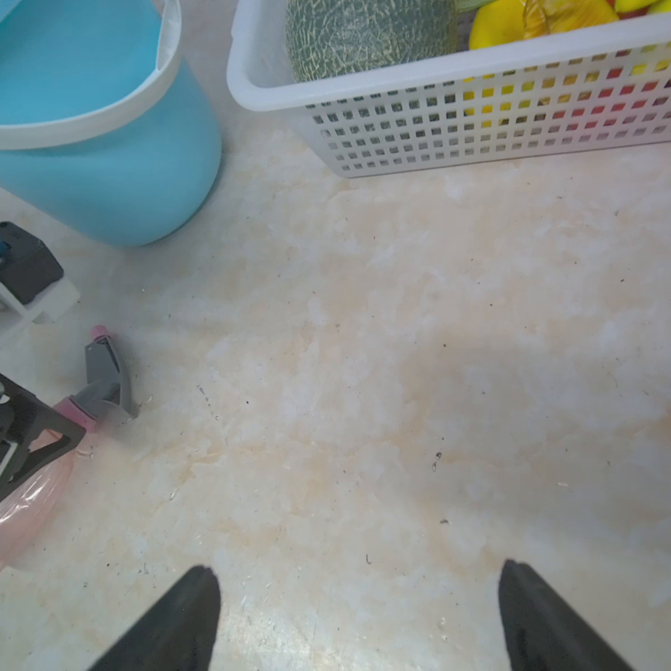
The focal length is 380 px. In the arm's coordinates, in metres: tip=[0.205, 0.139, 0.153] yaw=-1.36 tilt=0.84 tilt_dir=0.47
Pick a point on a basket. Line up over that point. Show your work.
Basket: at (660, 78)
Going straight down, the gripper lands at: (427, 526)
Gap right in the image ≈ 0.140 m
Gap up in the image ≈ 0.209 m
Image right, in the arm's axes = (cos(yaw), sin(yaw)) = (cos(-1.36), sin(-1.36)) = (0.209, -0.978)
Image up, in the arm's axes = (-sin(yaw), cos(yaw)) = (0.978, 0.209)
Move = gap right * image right + gap up * image up = 0.140 * (0.209, -0.978) + 0.209 * (0.978, 0.209) = (0.234, -0.093) m
Target = tip + move = (0.205, 0.139) + (0.234, -0.093) = (0.439, 0.046) m
Distance to move = sqrt(0.234^2 + (-0.093)^2) = 0.252 m
Lined up already (within 0.02 m)? 0.252 >= 0.02, so no
